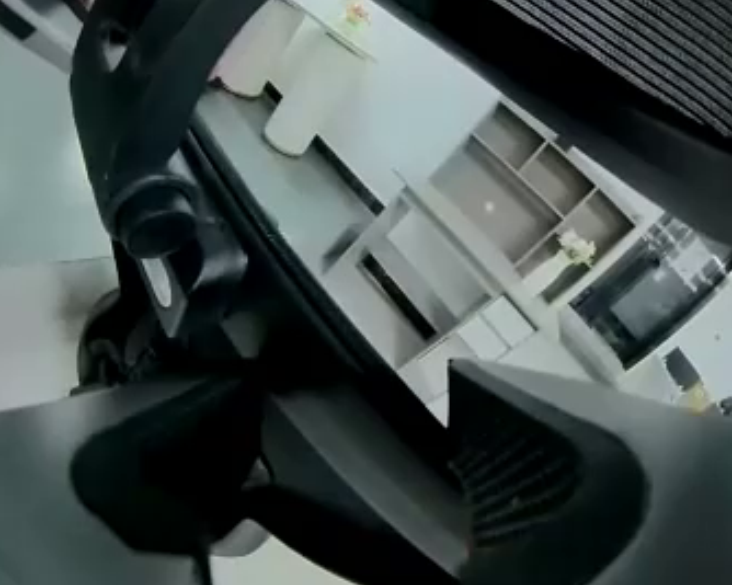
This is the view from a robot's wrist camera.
camera depth of the surface at (266, 33) (feet): 5
camera depth of the surface at (452, 150) (feet): 5
camera depth of the surface at (522, 112) (feet): 4
camera depth of the surface at (371, 253) (feet): 6
camera depth of the surface at (419, 239) (feet): 6
